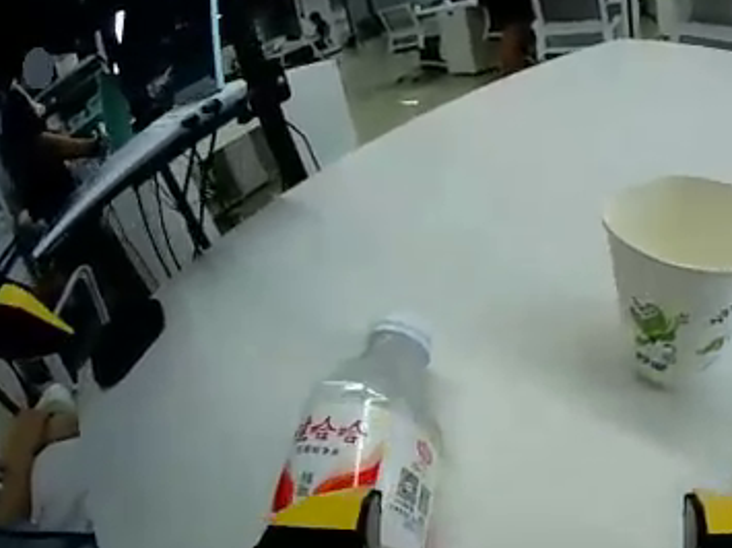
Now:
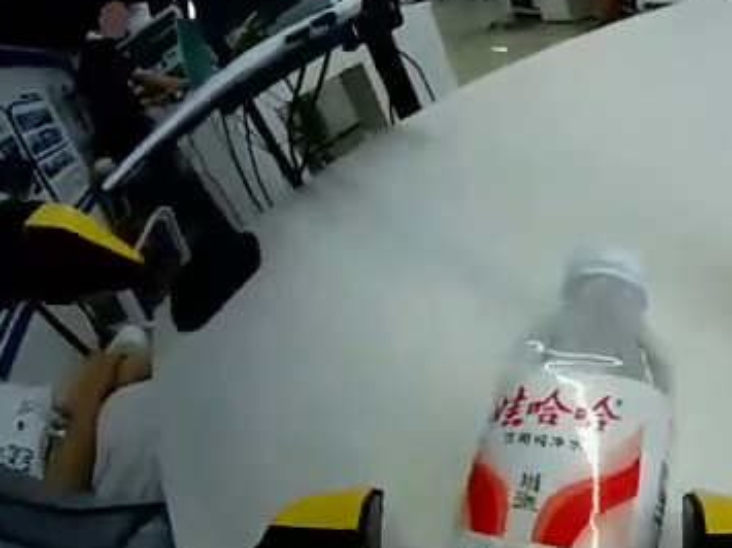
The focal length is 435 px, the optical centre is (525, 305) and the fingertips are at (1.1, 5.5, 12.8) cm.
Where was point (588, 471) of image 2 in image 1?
[340, 470]
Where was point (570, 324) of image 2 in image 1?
[360, 369]
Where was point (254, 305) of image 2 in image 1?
[159, 370]
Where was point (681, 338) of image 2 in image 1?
[472, 380]
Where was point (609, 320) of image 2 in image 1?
[391, 365]
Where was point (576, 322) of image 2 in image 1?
[366, 367]
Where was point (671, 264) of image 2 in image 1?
[483, 318]
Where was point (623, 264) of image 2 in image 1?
[403, 322]
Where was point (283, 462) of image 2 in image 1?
[186, 509]
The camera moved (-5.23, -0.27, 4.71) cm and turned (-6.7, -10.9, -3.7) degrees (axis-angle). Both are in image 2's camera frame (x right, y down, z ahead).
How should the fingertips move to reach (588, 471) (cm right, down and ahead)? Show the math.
Match in image 1: (340, 470)
Lens distortion: too large to triangulate
Depth ≈ 9.5 cm
Right of the camera ≈ 1.5 cm
Down from the camera ≈ 3.8 cm
From the fingertips = (right, down, depth) − fingertips = (1.5, 3.8, 9.5) − (1.1, 5.5, 12.8) = (0.4, -1.7, -3.3) cm
Between the fingers? maybe
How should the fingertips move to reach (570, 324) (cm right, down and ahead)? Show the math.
Match in image 1: (360, 369)
Lens distortion: too large to triangulate
Depth ≈ 13.7 cm
Right of the camera = (x − centre x) × depth ÷ focal length = (570 − 525) × 13.7 ÷ 435 = 1.4 cm
Down from the camera = (y − centre y) × depth ÷ focal length = (324 − 305) × 13.7 ÷ 435 = 0.6 cm
From the fingertips = (right, down, depth) − fingertips = (1.4, 0.6, 13.7) − (1.1, 5.5, 12.8) = (0.3, -4.9, 0.9) cm
Between the fingers? no
